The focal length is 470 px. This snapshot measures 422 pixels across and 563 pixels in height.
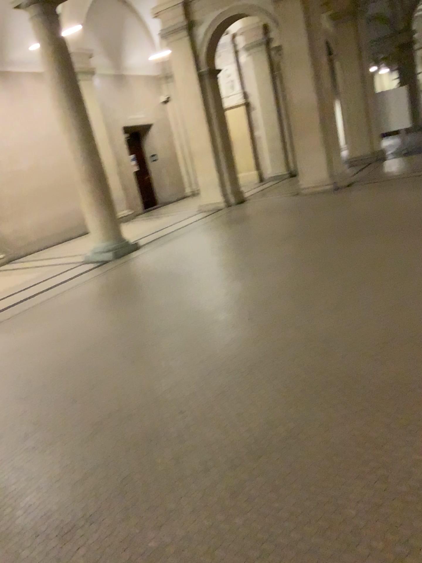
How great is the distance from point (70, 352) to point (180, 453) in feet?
6.83

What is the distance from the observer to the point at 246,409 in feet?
8.45

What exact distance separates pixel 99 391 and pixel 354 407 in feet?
5.59

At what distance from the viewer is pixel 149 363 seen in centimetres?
349

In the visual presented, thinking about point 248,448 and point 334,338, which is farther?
point 334,338

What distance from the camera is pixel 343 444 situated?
211 centimetres

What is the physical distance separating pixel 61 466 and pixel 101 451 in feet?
0.69

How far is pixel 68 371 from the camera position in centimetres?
366

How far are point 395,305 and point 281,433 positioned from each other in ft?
5.53

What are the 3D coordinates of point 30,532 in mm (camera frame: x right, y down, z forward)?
(-768, 1101, 2008)

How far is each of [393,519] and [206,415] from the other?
1151 mm

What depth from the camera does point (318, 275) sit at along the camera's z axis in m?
4.61

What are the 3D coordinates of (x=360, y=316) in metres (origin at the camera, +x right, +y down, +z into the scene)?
(1.11, 0.30, 3.45)

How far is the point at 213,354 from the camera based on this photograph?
3.39 m

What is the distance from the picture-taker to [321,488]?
1887 mm

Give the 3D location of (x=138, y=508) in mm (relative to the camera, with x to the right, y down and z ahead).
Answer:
(-307, 998, 2010)

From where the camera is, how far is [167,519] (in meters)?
1.91

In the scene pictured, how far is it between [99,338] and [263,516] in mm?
2767

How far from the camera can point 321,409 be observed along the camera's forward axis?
242 centimetres
